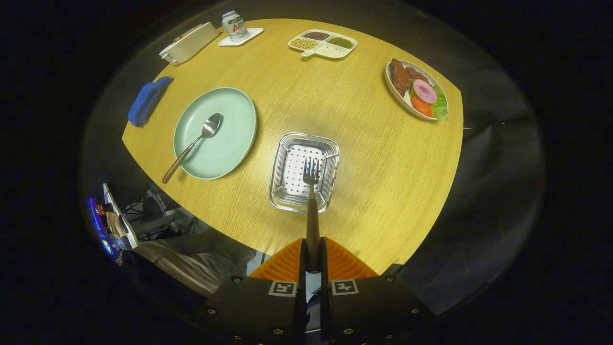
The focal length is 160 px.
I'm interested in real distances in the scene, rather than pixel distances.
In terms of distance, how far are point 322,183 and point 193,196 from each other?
0.285 meters

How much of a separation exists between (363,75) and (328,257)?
0.385m

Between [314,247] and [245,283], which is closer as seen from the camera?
[245,283]

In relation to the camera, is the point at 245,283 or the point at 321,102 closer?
the point at 245,283

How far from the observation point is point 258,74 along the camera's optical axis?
0.861 ft

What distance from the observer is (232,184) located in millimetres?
279

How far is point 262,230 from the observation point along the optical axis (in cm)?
28.9

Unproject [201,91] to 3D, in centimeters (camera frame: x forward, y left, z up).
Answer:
(25.8, 27.1, 24.8)

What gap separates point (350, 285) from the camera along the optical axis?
0.064 metres

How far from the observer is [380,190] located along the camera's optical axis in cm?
28.0

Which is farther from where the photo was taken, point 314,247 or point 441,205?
point 441,205

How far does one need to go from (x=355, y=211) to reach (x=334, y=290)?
232 millimetres

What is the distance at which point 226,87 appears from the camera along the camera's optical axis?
227 mm

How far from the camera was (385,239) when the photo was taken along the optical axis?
0.286 metres

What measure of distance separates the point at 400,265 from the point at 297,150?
38.1 cm

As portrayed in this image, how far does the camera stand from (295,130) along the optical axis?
27.5 cm

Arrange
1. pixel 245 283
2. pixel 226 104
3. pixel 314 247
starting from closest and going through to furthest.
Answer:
pixel 245 283 < pixel 314 247 < pixel 226 104

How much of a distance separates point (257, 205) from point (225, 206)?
0.071m

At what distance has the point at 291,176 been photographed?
0.266m

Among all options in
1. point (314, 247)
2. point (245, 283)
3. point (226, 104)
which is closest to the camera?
point (245, 283)

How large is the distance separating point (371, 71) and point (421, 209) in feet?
1.255

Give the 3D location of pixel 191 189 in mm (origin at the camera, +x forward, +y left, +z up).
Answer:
(277, 268, -26)

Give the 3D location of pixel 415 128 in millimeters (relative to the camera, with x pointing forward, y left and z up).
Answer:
(272, -230, 126)
